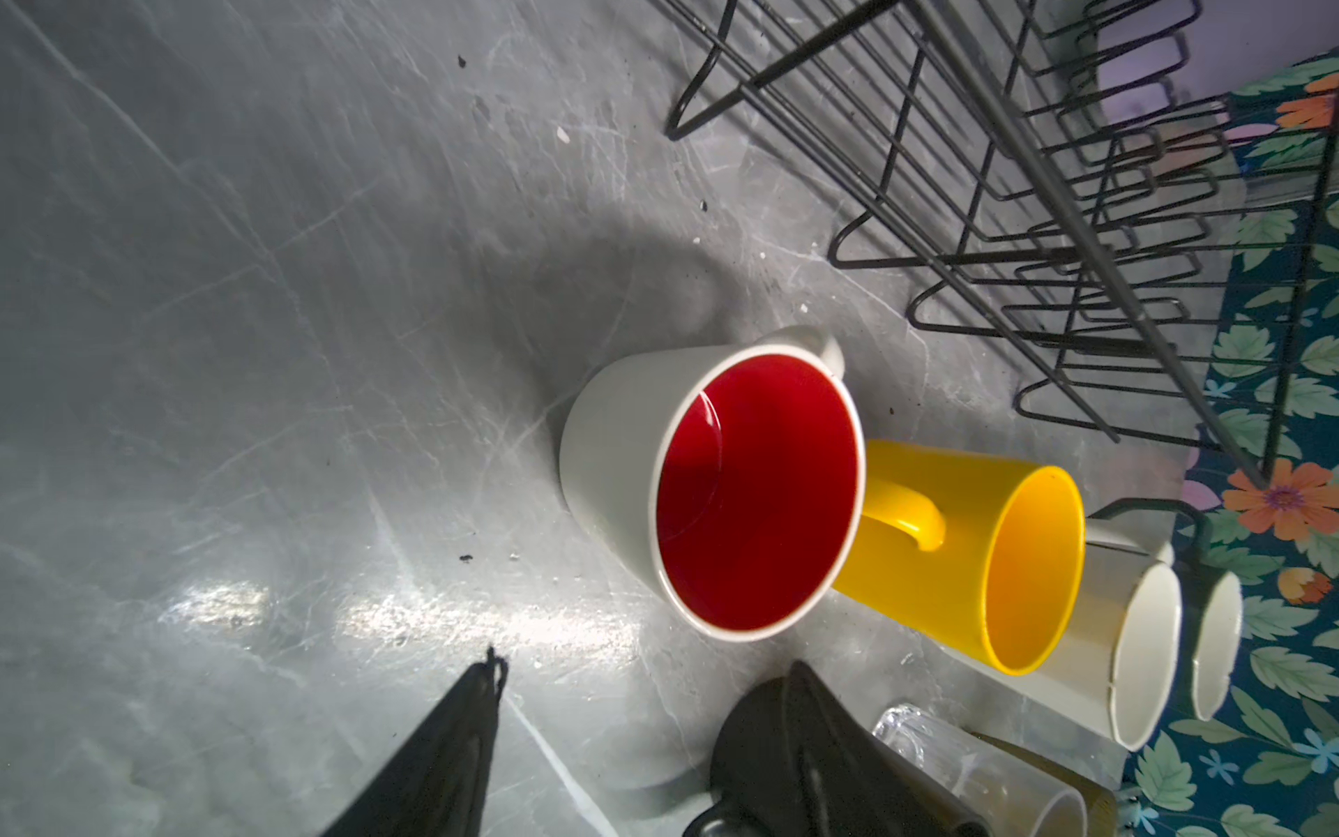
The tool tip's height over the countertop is 10.6 centimeters.
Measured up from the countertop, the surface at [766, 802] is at 3.8 centimeters.
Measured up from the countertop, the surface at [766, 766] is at 3.1 centimeters.
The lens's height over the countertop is 18.4 centimeters.
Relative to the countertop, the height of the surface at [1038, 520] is 8.5 centimeters.
